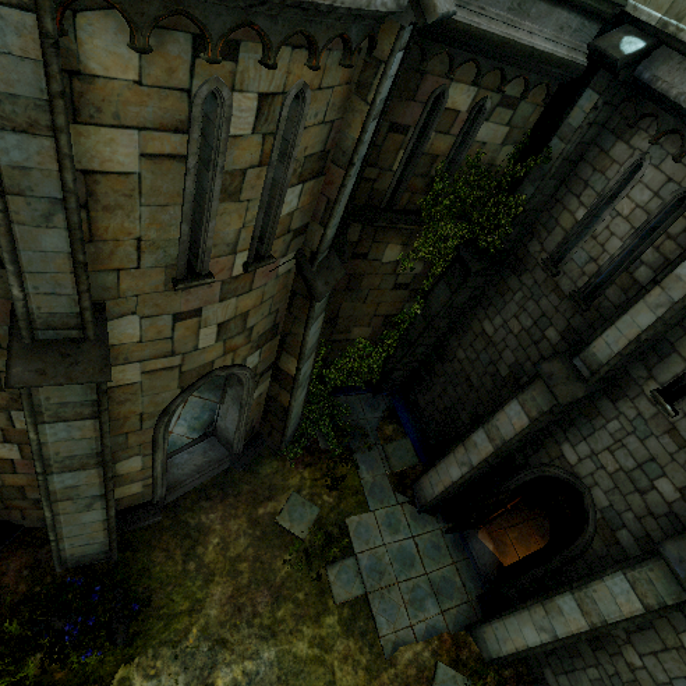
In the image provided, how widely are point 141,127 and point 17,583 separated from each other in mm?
8503

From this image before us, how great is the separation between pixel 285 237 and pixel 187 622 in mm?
7439

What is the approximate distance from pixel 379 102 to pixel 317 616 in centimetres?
969

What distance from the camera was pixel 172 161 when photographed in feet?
14.4

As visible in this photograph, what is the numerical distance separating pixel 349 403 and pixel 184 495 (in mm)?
4792

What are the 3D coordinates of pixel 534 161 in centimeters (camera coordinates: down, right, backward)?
(-364, 382, -850)

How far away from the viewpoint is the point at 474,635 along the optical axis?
9.99 metres

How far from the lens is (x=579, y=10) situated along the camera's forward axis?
6697 mm

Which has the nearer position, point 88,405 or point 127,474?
point 88,405

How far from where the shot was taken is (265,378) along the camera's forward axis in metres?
9.63

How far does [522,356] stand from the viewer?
31.8ft

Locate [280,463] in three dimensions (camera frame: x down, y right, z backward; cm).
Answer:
(293, -152, -1136)

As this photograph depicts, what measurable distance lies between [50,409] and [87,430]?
24.7 inches

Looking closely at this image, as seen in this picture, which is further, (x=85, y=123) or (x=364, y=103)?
(x=364, y=103)

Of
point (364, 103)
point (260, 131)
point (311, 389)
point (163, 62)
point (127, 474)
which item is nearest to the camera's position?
point (163, 62)

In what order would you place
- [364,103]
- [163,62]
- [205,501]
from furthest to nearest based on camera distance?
[205,501] → [364,103] → [163,62]

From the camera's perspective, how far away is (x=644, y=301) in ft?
22.6

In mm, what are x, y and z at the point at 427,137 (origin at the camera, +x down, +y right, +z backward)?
(-3805, 1555, -7889)

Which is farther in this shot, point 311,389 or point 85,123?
point 311,389

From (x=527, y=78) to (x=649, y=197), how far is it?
2920 mm

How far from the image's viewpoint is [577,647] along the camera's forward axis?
28.8 feet

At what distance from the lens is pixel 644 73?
6732mm

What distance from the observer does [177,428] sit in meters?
11.1
